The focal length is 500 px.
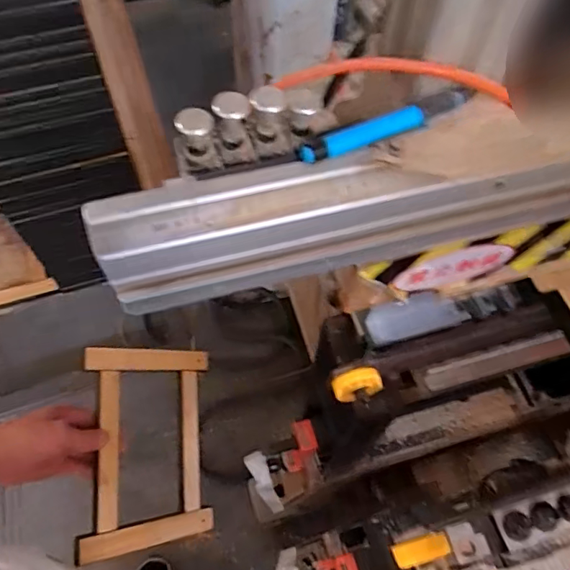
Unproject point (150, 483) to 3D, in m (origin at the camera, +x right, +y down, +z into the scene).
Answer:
(-0.394, 0.581, 1.455)

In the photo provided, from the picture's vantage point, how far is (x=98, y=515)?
0.57 metres

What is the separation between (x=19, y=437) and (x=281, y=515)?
3.234ft

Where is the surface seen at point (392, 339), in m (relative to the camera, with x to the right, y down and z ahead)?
(0.114, 0.057, 0.527)

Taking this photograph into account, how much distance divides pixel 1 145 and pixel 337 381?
491mm

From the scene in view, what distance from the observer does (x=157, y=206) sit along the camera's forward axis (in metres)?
0.27

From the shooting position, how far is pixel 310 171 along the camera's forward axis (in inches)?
11.39

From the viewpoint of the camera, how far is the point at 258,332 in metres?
1.67

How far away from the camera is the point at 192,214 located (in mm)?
278

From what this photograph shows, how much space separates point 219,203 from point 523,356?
552 mm

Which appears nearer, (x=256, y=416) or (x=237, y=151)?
(x=237, y=151)

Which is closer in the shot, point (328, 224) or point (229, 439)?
point (328, 224)

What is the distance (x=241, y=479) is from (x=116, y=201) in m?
1.30

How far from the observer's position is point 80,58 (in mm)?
550

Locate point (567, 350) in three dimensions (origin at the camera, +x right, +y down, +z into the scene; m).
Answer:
(0.384, 0.089, 0.677)

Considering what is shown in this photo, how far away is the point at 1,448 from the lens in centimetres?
51.1

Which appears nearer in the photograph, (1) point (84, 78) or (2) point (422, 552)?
(2) point (422, 552)

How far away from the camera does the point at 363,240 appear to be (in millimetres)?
335

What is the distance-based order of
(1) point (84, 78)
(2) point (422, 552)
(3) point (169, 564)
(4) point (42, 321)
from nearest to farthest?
(2) point (422, 552) < (1) point (84, 78) < (3) point (169, 564) < (4) point (42, 321)

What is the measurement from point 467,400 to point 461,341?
516 mm

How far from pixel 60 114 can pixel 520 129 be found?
51.5 cm

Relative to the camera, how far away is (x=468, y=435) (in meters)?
1.00

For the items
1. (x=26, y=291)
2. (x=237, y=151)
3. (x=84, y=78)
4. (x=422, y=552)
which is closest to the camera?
(x=237, y=151)
